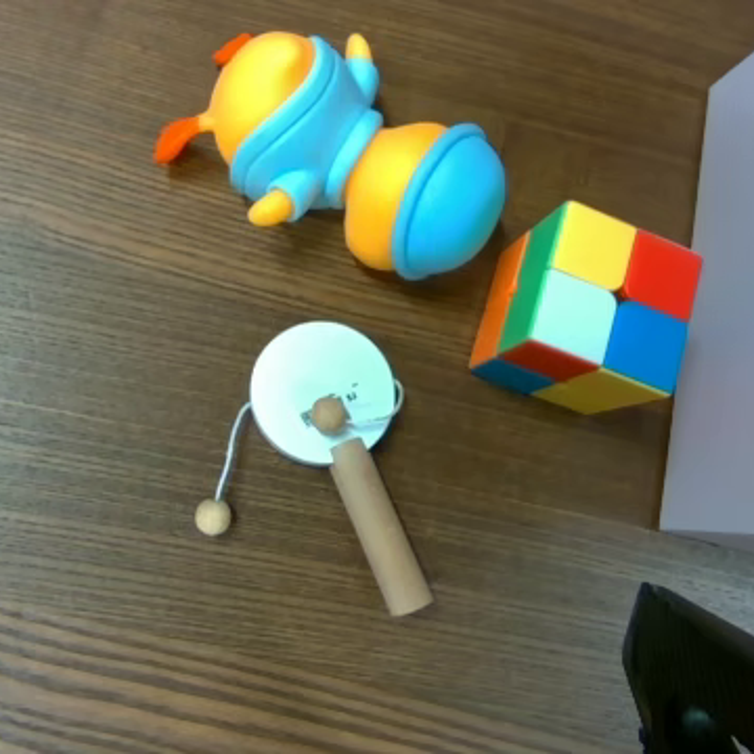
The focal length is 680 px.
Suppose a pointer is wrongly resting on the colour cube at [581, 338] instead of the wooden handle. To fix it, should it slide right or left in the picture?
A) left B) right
A

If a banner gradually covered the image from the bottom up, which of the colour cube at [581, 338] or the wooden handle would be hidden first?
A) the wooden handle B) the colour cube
A

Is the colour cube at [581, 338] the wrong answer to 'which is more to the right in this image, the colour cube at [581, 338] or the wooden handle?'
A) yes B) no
B

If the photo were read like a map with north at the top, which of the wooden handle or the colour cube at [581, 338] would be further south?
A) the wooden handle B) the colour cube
A

